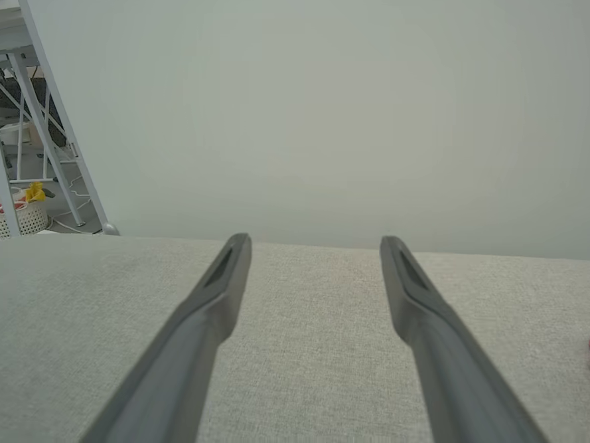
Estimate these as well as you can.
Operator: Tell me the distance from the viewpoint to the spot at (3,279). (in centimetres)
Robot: 43.3 centimetres.
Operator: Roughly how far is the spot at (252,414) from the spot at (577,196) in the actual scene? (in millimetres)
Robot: 586 millimetres.
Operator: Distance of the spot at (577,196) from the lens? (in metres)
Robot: 0.505 metres.
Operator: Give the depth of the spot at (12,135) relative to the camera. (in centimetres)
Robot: 251.7 centimetres.
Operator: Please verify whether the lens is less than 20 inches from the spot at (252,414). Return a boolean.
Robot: True
